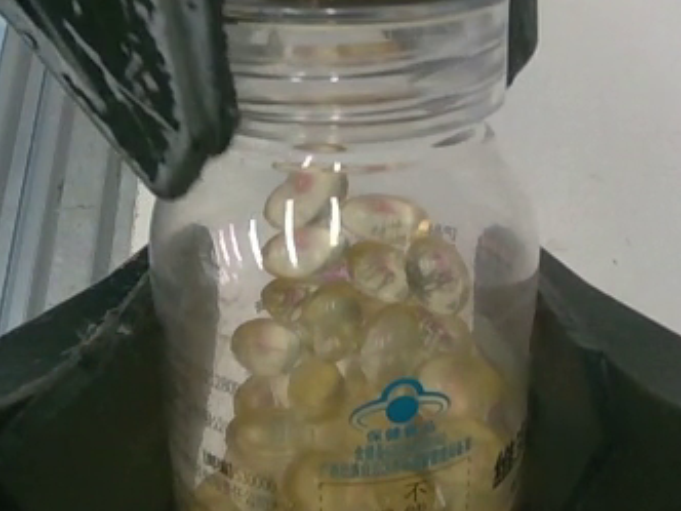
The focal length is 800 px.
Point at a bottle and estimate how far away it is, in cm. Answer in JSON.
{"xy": [345, 261], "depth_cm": 8.9}
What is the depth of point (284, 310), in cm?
9.0
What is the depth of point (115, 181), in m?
0.406
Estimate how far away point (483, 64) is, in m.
0.095
